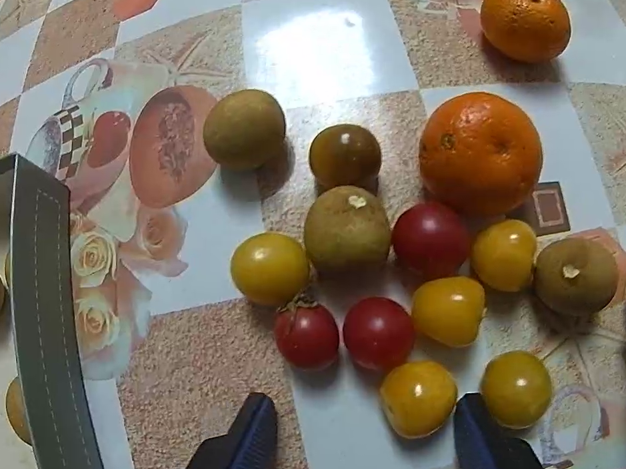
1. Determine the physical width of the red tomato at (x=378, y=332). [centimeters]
roughly 1.9cm
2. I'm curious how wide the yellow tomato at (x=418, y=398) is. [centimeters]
roughly 2.2cm
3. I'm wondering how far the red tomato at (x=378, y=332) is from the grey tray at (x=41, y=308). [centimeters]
roughly 11.1cm
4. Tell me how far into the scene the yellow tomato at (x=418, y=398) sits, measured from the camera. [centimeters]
roughly 10.7cm
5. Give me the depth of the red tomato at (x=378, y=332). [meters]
roughly 0.110m
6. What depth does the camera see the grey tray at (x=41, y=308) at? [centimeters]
roughly 10.5cm
